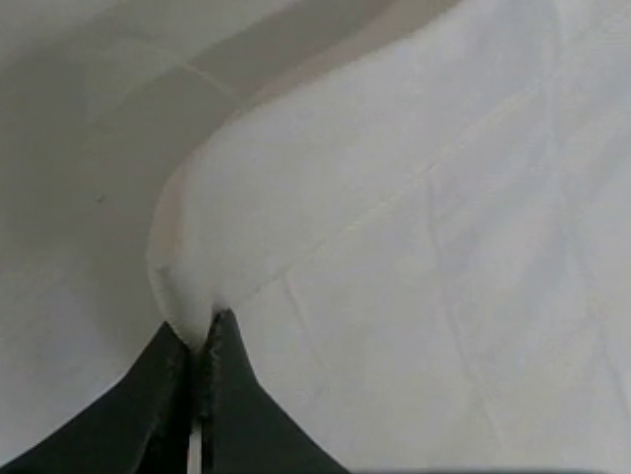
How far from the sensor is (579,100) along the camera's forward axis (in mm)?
207

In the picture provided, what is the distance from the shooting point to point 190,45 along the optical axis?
6.51 inches

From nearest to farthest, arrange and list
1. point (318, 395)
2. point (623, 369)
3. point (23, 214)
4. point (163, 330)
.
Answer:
1. point (163, 330)
2. point (23, 214)
3. point (318, 395)
4. point (623, 369)

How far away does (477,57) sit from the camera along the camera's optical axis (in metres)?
0.185

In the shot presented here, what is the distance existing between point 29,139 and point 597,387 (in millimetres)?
176

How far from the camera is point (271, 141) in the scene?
173mm

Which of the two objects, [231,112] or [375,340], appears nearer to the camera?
[231,112]

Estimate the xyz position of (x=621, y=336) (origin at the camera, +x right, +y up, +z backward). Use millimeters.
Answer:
(88, -29, -242)

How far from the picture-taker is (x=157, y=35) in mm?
162

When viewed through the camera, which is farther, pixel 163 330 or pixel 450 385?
pixel 450 385

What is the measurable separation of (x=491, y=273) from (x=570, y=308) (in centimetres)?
3.4

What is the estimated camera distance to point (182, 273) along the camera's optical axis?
169 mm

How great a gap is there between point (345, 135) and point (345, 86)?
11mm

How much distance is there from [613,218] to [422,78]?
0.080 meters

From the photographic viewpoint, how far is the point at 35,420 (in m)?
0.173

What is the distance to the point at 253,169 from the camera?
0.173 metres

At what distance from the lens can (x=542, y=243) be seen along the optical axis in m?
0.215

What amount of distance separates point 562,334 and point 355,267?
0.242 feet

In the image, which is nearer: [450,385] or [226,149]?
[226,149]

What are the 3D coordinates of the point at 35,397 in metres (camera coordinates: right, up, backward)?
(-0.062, -0.036, -0.172)

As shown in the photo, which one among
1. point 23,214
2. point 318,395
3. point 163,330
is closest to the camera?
point 163,330

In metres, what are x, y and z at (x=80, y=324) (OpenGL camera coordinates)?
(-0.052, -0.019, -0.172)
